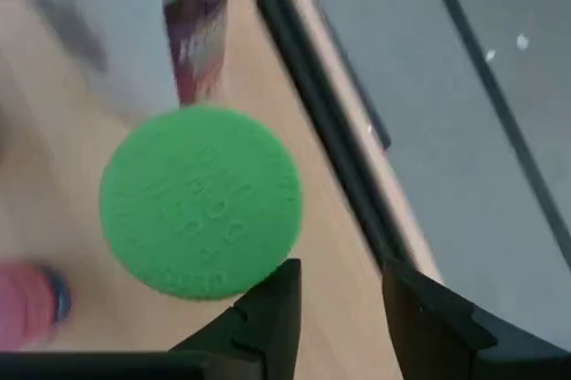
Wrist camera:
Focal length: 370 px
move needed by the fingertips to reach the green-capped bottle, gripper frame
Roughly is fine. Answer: left by 3 cm, up by 3 cm, back by 2 cm
